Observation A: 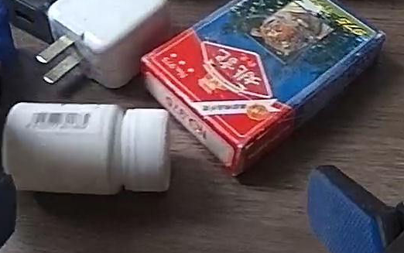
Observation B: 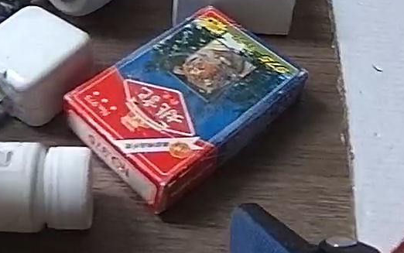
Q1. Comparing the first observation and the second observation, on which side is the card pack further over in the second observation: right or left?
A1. left

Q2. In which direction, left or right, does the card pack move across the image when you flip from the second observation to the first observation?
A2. right

